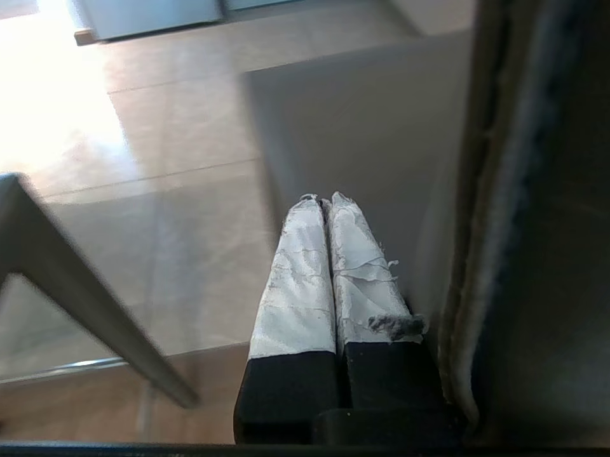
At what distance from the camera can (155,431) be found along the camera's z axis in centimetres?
76.4

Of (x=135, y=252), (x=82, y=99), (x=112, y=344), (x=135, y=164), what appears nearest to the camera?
(x=112, y=344)

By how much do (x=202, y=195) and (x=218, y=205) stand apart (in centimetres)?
7.4

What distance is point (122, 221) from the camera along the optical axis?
1169 mm

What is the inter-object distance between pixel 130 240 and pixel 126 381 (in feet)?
1.360

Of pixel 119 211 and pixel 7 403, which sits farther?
pixel 119 211

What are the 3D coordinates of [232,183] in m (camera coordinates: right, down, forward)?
(-0.219, -0.136, 1.238)

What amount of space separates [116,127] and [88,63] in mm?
687

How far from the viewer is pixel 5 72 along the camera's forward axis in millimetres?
2002

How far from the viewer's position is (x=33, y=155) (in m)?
1.458

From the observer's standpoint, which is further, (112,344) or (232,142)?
(232,142)

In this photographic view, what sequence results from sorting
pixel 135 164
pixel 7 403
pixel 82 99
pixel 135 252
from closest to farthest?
pixel 7 403 → pixel 135 252 → pixel 135 164 → pixel 82 99

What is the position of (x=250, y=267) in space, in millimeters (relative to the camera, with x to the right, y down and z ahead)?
(-137, 96, 1012)

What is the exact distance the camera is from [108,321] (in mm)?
510

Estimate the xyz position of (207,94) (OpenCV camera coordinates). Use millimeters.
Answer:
(-391, -537, 1627)

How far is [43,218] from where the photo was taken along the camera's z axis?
40.0cm

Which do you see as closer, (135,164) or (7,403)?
(7,403)

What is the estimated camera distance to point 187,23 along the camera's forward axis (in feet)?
6.835

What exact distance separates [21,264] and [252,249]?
69.3 centimetres

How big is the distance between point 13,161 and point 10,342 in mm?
824

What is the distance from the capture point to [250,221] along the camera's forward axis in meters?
1.121

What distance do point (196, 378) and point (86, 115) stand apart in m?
1.279

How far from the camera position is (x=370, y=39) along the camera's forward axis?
180.7cm
